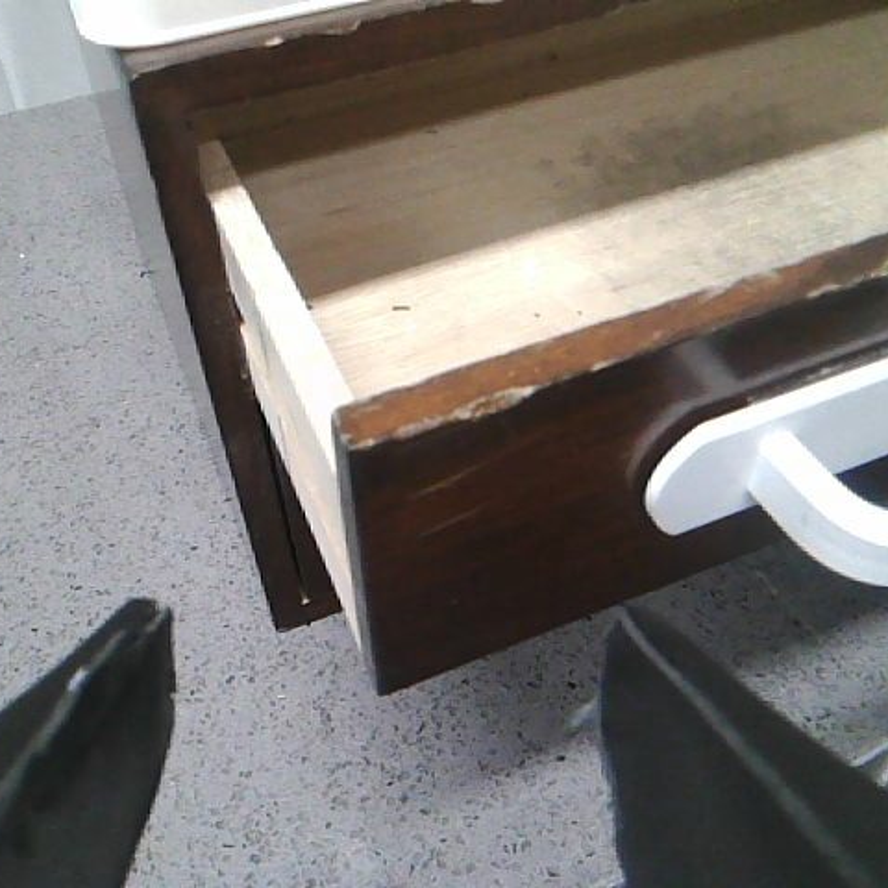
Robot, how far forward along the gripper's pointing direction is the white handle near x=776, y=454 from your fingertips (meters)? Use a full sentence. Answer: Measured along the approach axis, the fingertips are short of the white handle near x=776, y=454 by 0.052 m.
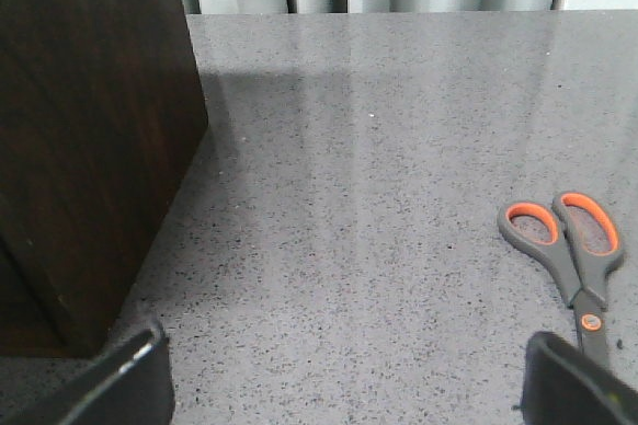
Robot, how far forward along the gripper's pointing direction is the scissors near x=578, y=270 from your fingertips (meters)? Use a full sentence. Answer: Measured along the approach axis, the fingertips are short of the scissors near x=578, y=270 by 0.208 m.
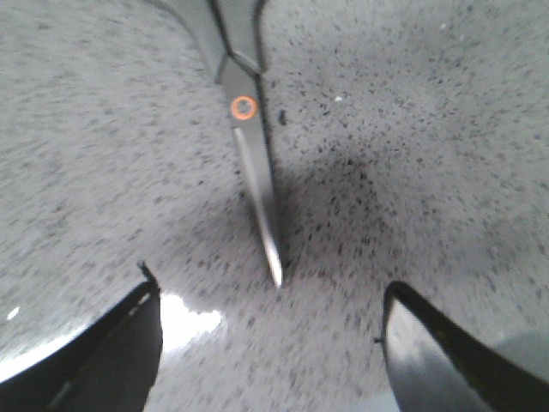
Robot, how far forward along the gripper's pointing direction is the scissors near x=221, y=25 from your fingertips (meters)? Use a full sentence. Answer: Measured along the approach axis, the fingertips are short of the scissors near x=221, y=25 by 0.110 m.
